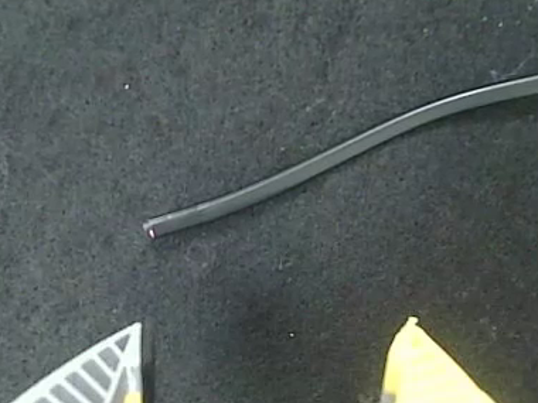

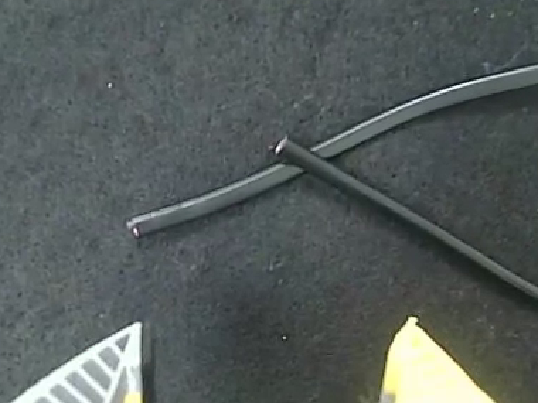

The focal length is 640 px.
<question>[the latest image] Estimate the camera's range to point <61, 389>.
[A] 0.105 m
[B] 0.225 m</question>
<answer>[A] 0.105 m</answer>
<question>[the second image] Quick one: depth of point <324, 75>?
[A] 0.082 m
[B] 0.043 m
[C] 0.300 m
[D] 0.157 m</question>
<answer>[D] 0.157 m</answer>
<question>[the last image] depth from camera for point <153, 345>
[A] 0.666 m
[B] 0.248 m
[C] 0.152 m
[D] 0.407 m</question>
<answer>[C] 0.152 m</answer>
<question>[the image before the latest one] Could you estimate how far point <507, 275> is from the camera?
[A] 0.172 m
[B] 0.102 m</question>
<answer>[A] 0.172 m</answer>
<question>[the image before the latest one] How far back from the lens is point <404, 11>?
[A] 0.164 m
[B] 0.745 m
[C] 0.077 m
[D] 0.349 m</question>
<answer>[A] 0.164 m</answer>
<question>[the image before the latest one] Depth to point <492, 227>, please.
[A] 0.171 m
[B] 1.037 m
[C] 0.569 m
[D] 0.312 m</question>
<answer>[A] 0.171 m</answer>
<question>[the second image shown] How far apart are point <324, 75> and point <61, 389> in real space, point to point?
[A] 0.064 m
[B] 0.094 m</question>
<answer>[B] 0.094 m</answer>
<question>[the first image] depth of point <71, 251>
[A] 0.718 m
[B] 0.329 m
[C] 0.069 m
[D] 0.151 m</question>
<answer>[D] 0.151 m</answer>
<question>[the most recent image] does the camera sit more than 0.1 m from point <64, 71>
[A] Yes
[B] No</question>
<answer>[A] Yes</answer>
